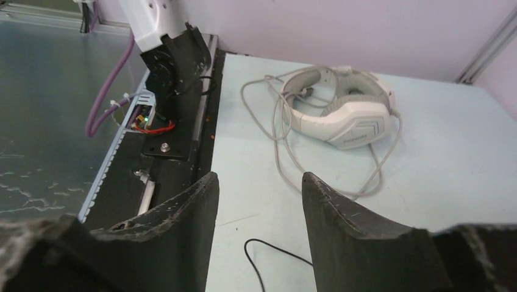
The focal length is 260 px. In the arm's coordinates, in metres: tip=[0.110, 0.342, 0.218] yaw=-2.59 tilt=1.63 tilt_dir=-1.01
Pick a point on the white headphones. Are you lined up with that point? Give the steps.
White headphones: at (352, 123)
Spot straight below the gripper: (234, 284)
Offset right in the image ≈ 0.165 m
Offset up in the image ≈ 0.219 m
Image right, in the arm's axes = (cos(yaw), sin(yaw)) = (cos(-2.59), sin(-2.59)) = (-0.852, -0.524)
Image up, in the arm's axes = (-sin(yaw), cos(yaw)) = (0.524, -0.852)
Move = offset right × image right + offset up × image up = 0.165 × (-0.852, -0.524) + 0.219 × (0.524, -0.852) = (-0.026, -0.273) m
New position = tip + move = (0.110, 0.342) + (-0.026, -0.273) = (0.084, 0.069) m
Length of the move = √((-0.026)² + (-0.273)²) = 0.274 m
Lined up (within 0.02 m)? 0.274 ≥ 0.02, so no
